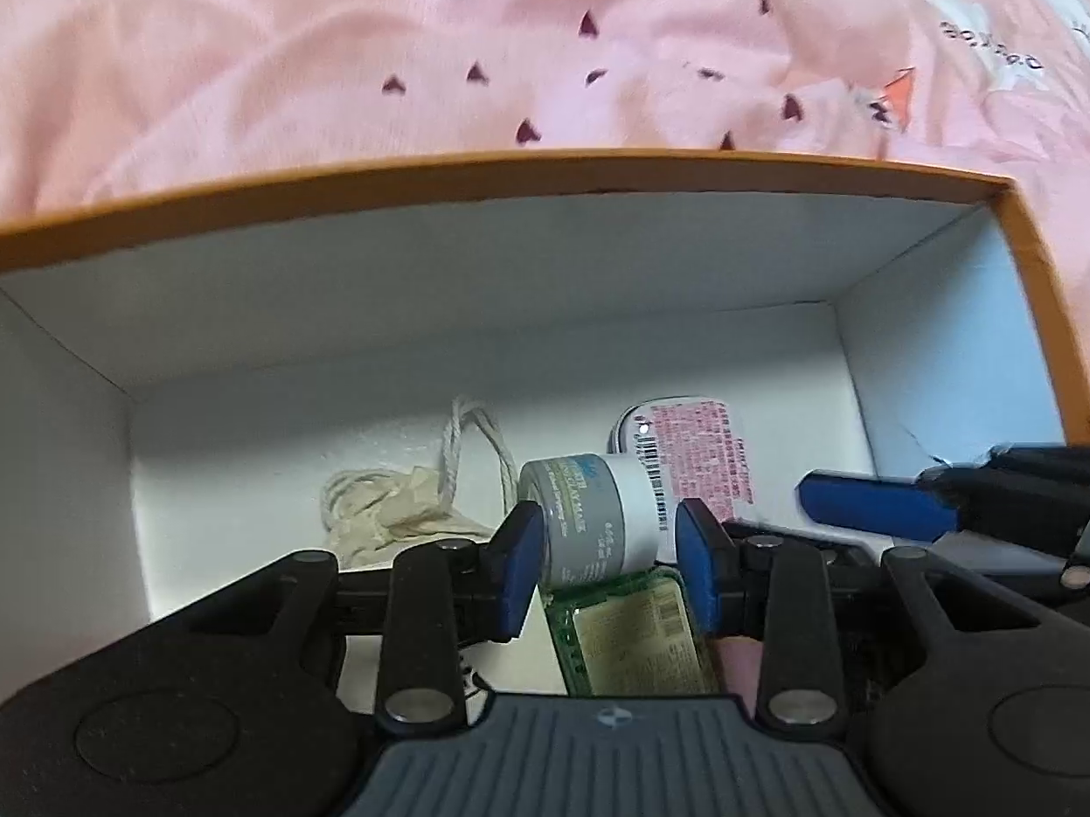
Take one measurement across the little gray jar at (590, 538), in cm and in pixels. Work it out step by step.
Actual size ≈ 3.9 cm
Endpoints: (578, 455), (597, 583)
Size in the image = √((597 - 578)² + (583 - 455)²) = 129 px
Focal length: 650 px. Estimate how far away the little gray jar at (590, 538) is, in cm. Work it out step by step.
Distance from the camera = focal length × actual size / size in the image = 650 × 3.9 / 129 = 19.7 cm
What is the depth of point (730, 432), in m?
0.227
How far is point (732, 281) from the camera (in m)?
0.228
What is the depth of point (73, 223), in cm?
8.7
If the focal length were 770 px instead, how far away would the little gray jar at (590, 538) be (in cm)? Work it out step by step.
Distance from the camera = focal length × actual size / size in the image = 770 × 3.9 / 129 = 23.3 cm
